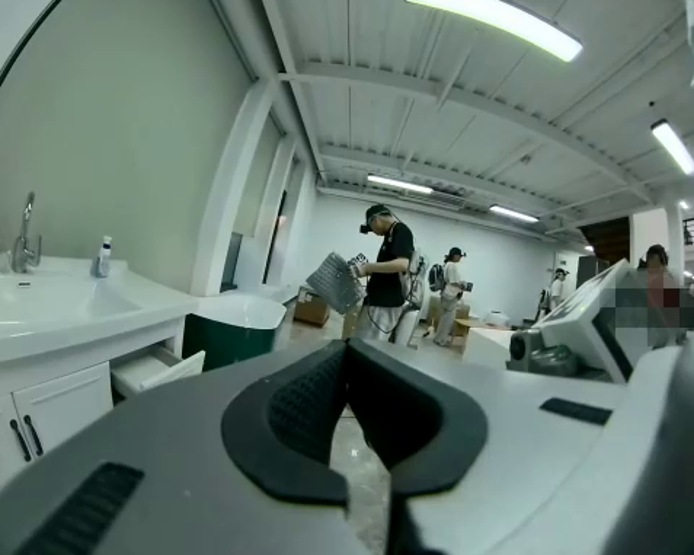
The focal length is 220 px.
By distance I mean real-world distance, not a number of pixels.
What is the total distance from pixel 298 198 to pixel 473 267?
3.56 meters

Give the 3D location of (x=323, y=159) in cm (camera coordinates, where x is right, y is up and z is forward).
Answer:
(-39.2, 195.7, 330.2)

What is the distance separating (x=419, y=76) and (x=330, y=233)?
3113 millimetres

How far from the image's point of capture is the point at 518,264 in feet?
13.22

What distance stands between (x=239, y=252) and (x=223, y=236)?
900 millimetres

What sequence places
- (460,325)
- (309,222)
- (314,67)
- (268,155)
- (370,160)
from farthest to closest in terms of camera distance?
(309,222) > (460,325) > (370,160) > (268,155) > (314,67)

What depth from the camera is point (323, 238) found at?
421.7 cm

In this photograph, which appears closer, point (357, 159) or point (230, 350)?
point (230, 350)

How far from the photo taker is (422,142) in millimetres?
2457

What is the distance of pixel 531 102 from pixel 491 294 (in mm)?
3677

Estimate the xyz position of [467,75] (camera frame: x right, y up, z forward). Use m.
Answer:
(1.050, 1.657, 1.232)

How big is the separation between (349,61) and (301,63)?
45.0 centimetres

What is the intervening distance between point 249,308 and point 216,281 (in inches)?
13.98

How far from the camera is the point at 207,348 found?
3.169 ft

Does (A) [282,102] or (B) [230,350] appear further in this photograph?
(A) [282,102]

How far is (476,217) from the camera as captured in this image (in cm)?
381.3

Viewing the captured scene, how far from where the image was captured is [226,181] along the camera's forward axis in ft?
4.84

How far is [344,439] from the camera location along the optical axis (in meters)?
1.20

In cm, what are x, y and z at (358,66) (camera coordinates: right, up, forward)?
(11.3, 186.1, 140.9)

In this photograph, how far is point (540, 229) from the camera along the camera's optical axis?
3.76 m

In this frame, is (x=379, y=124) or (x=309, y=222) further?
(x=309, y=222)

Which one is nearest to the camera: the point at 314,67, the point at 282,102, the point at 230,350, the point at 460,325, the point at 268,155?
the point at 230,350

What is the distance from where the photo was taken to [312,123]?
2.30m
